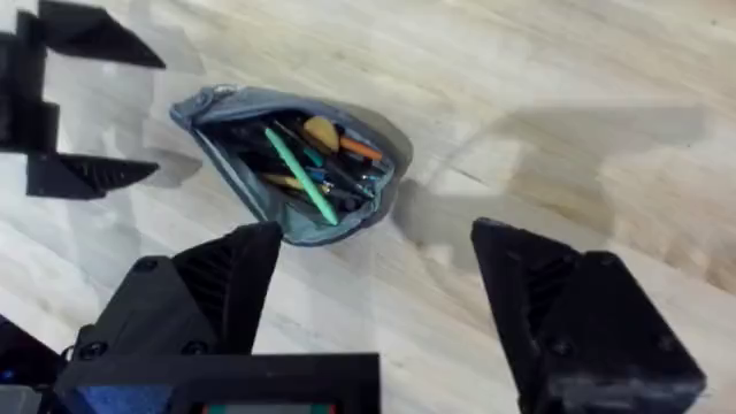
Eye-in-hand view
Operator: What distance is pixel column 673, row 312 from the camera at (inches)?
Robot: approximately 14 inches
Operator: Along the viewing direction, how far away is pixel column 659, row 158 (inches)?
Robot: approximately 14 inches
Operator: Does the gap between the lens and pixel column 392, row 105 exceed 10 inches?
Robot: yes
Operator: Tell me if pixel column 504, row 358 is nearer to the camera than 8 inches.
Robot: no
Operator: Report the depth value at pixel column 386, row 390. (Unit: inches)
Robot: approximately 18 inches
Operator: Estimate the camera's range to pixel column 144, row 53. (Unit: inches)
Robot: approximately 16 inches
Operator: Judge whether pixel column 441, row 83 lies more than 11 inches away from the camera.
Robot: yes
